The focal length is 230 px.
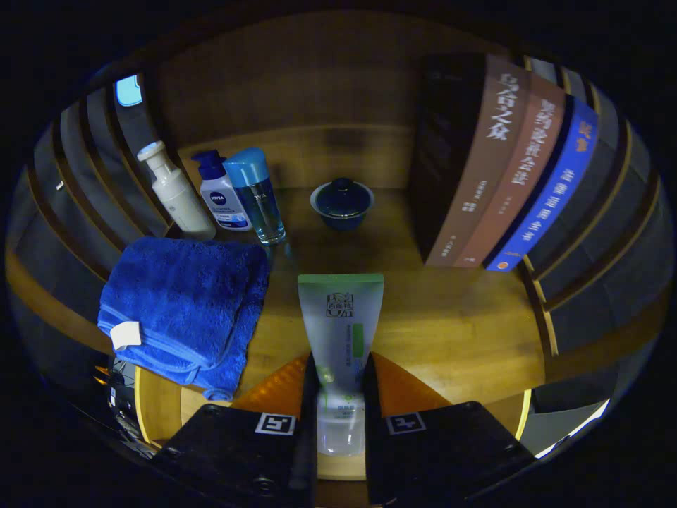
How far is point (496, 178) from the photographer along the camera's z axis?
139 mm

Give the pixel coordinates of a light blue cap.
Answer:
(247, 168)

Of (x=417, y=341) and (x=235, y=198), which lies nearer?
(x=417, y=341)

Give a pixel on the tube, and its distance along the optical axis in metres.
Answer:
(340, 339), 0.107 metres

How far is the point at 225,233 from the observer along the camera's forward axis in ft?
1.034

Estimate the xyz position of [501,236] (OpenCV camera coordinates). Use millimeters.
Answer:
(173, -24, 201)

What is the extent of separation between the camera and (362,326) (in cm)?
10.8

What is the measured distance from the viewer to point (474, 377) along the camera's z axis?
0.164 meters

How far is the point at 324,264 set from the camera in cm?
26.5

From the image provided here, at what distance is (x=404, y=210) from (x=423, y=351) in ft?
0.717

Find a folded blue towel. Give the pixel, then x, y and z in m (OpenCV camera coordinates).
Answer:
(186, 310), at (-0.133, 0.055, 0.164)

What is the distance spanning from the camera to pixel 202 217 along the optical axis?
27.3 cm

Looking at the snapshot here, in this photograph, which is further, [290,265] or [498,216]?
[290,265]

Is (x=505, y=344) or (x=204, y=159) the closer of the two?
(x=505, y=344)

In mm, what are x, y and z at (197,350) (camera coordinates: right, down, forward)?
(-115, 87, 145)

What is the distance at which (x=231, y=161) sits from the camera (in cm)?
17.8

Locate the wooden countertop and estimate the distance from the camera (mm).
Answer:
[450,317], 210 mm

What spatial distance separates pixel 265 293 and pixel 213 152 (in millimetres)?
195

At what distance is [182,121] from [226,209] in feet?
0.645

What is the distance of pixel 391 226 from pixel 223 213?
0.731 feet

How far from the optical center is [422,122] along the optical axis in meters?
0.226

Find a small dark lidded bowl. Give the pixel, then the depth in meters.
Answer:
(342, 201), 0.255 meters

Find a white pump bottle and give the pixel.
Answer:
[175,190]
